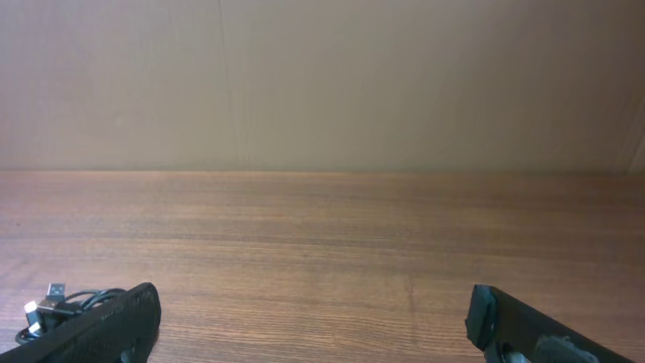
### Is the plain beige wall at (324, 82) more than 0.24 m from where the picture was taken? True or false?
True.

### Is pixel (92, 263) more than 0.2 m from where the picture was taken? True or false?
True.

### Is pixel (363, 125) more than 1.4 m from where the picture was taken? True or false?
False.

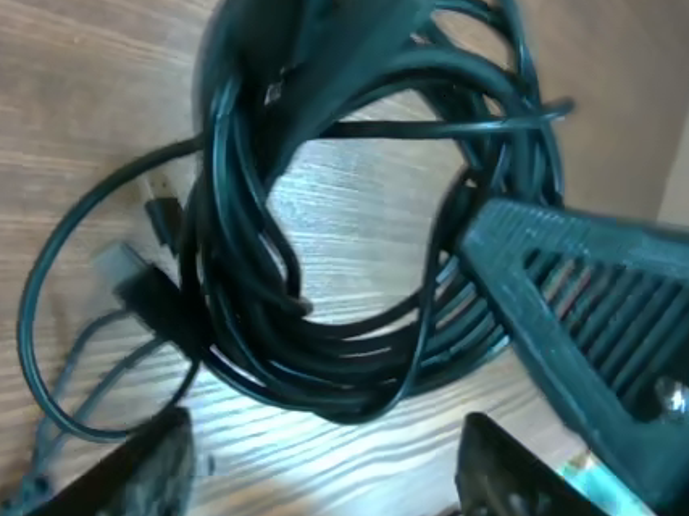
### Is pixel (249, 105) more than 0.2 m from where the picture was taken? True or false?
False.

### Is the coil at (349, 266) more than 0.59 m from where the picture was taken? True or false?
False.

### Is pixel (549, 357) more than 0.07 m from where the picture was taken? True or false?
True.

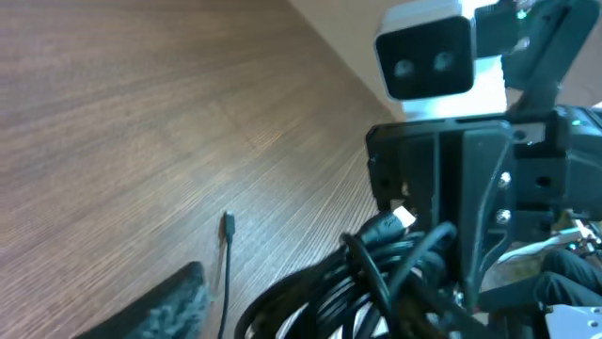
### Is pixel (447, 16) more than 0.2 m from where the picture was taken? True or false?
False.

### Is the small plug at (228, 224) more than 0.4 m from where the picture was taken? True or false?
False.

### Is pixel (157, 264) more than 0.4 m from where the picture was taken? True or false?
False.

